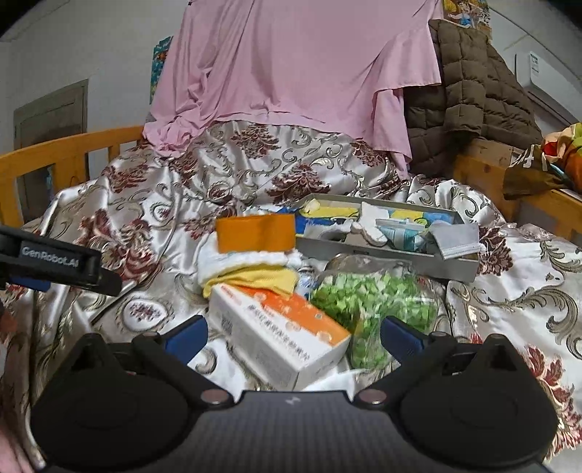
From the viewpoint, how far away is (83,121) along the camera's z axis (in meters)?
1.09

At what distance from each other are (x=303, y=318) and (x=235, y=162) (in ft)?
1.90

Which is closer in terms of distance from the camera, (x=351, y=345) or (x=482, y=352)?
(x=482, y=352)

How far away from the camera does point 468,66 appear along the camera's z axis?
56.4 cm

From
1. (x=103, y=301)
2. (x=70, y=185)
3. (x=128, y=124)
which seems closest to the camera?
(x=103, y=301)

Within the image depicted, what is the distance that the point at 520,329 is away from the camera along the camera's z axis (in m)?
0.25

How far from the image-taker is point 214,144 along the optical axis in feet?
2.52

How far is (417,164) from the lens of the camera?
814 mm

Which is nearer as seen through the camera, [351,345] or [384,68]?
[351,345]

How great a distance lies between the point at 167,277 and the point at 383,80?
0.93m

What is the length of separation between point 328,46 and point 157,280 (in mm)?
1177

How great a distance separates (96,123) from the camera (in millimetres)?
1108

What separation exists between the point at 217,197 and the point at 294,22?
0.96 metres

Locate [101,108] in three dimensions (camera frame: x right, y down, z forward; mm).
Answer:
(-1092, -818, 1073)

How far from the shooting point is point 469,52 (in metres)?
0.56

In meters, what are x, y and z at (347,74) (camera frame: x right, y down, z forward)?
(0.236, -0.785, 0.987)

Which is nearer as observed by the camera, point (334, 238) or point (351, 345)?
point (351, 345)

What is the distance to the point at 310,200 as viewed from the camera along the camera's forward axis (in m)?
0.64

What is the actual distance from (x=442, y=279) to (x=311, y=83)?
1.01 m

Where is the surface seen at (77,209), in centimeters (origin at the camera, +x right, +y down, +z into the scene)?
(-35.1, -7.1, 32.8)

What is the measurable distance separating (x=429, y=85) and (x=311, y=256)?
2.518 feet

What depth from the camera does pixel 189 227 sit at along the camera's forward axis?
0.43 metres

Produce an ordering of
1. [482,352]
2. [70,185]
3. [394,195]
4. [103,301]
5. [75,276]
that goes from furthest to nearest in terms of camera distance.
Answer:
[394,195] > [70,185] > [103,301] > [75,276] > [482,352]
